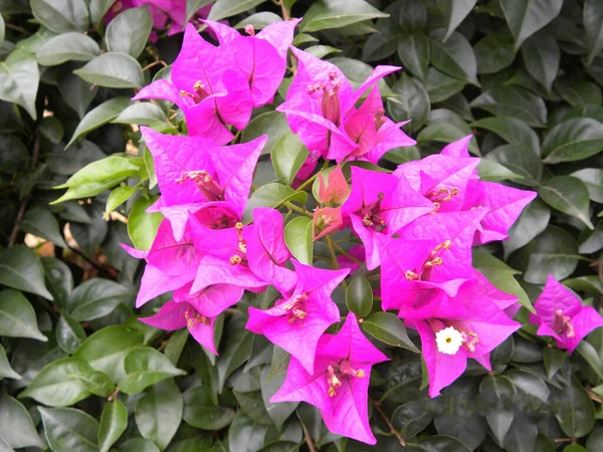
measured depth of the green leaf near (513, 104) (cm)	43.3
range the pink bougainvillea flower near (340, 113) to pixel (505, 67) (cm)	14.7
closest to lens, the pink bougainvillea flower near (340, 113) or the dark green leaf near (113, 71)	pink bougainvillea flower
farther of the pink flower cluster near (373, 210) and the woody stem near (389, 423)	woody stem
pixel (559, 104) z distance from camera (cm)	44.5
pixel (409, 60) depth estimate (cm)	42.5
